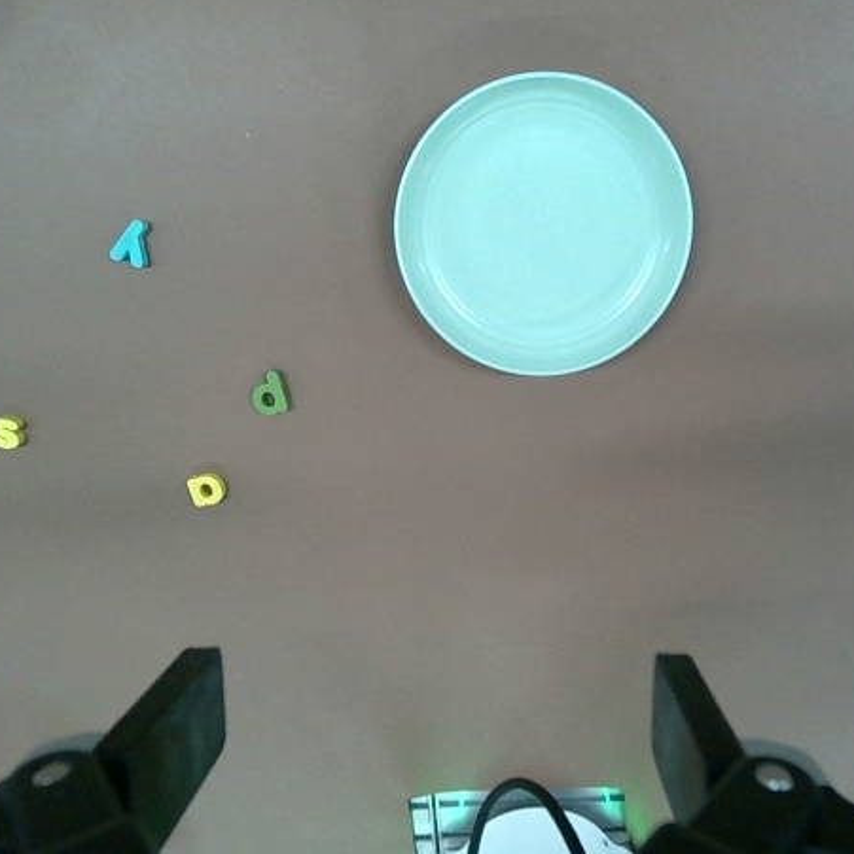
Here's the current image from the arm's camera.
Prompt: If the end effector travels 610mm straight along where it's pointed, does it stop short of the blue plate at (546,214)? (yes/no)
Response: no

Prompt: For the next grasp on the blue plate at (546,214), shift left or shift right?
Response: right

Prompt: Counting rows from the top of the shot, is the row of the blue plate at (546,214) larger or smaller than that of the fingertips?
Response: smaller

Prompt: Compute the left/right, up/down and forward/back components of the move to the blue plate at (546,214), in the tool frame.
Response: right 51mm; up 148mm; forward 362mm

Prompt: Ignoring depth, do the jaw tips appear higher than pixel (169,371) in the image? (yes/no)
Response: no

